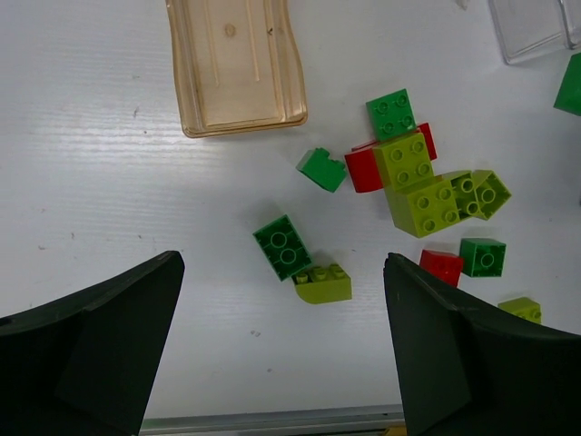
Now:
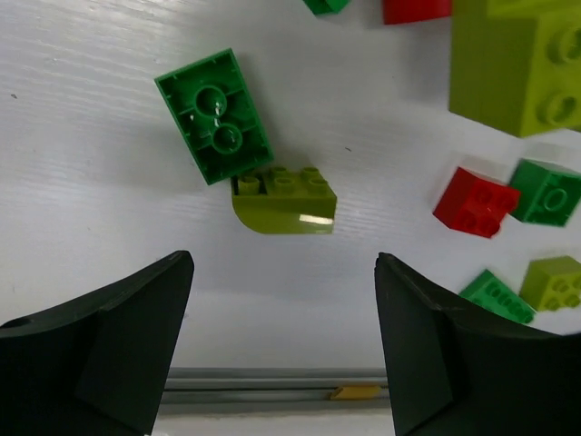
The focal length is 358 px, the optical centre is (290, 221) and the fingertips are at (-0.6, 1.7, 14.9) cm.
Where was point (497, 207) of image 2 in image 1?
[451, 270]
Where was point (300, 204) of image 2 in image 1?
[331, 284]
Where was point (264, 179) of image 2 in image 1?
[309, 274]
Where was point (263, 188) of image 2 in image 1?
[310, 278]
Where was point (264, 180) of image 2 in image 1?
[309, 274]
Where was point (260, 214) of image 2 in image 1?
[310, 293]
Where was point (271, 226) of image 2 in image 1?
[317, 299]
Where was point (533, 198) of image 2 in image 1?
[472, 261]
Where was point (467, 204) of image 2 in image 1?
[432, 271]
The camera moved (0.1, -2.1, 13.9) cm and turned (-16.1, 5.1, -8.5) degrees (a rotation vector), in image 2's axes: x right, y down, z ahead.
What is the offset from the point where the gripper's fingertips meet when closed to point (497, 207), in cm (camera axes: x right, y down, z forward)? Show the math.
Match in image 1: (451, 270)
Lens distortion: small
Corrected for the turn = (451, 270) rotated by (16.1, -5.1, 8.5) degrees = (412, 189)
Shift in x = 412 − 497 = -85 px
Pixels from centre = 412 − 290 = 122 px
Depth = (focal length × move right − pixels from centre × move ahead) / shift = (358 × 0.1 − 122 × 13.9) / (-85) = (35.8 − 1695.8) / (-85) = -1660 / (-85) = 19.5 cm
Right of the camera = (x − centre x) × depth / focal length = (497 − 290) × 19.5 / 358 = 11.3 cm
Down from the camera = (y − centre y) × depth / focal length = (207 − 221) × 19.5 / 358 = -0.8 cm
Offset = (right, down, depth) − fingertips = (11.3, -0.8, 19.5) − (-0.6, 1.7, 14.9) = (11.9, -2.5, 4.6) cm
Is that point where the fingertips would close? no
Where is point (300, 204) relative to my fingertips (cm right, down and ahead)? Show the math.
Match in image 1: (331, 284)
Lens distortion: small
Corrected for the turn = (331, 284) rotated by (16.1, -5.1, 8.5) degrees = (296, 186)
Shift in y = 186 − 204 = -18 px
Pixels from centre = 186 − 221 = -35 px
Depth = (focal length × move down − pixels from centre × move ahead) / shift = (358 × (-2.1) − (-35) × 13.9) / (-18) = (-751.8 − (-486.5)) / (-18) = -265.3 / (-18) = 14.7 cm
Right of the camera = (x − centre x) × depth / focal length = (300 − 290) × 14.7 / 358 = 0.4 cm
Down from the camera = (y − centre y) × depth / focal length = (204 − 221) × 14.7 / 358 = -0.7 cm
Offset = (right, down, depth) − fingertips = (0.4, -0.7, 14.7) − (-0.6, 1.7, 14.9) = (1.0, -2.4, -0.2) cm
Is that point where the fingertips would close? no
